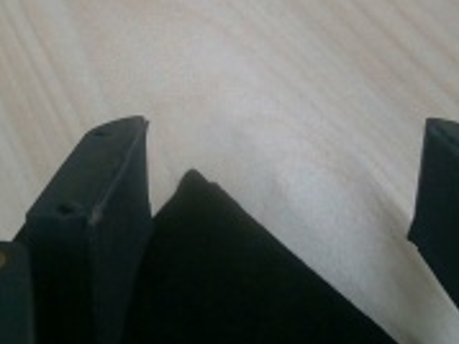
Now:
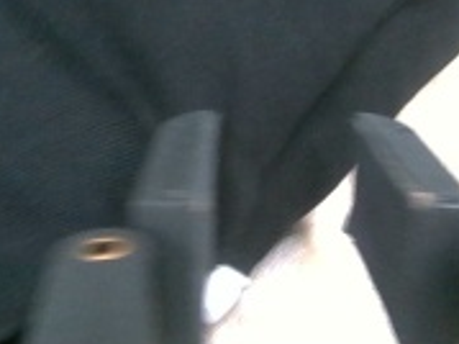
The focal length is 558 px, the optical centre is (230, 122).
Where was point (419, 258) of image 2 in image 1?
on the gripper
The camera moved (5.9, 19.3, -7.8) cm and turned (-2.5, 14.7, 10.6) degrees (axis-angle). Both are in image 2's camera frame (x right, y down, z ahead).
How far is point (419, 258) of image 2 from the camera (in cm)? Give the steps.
Match in image 1: it moves with the camera, so can't triangulate
Depth: about 7.4 cm
